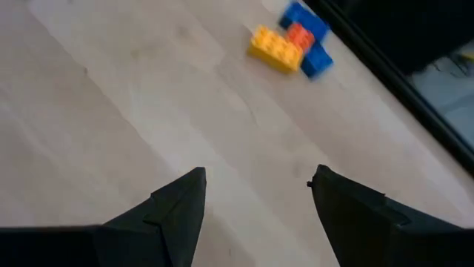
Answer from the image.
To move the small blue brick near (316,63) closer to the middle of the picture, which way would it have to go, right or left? Left
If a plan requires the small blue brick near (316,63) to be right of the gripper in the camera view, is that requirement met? Yes
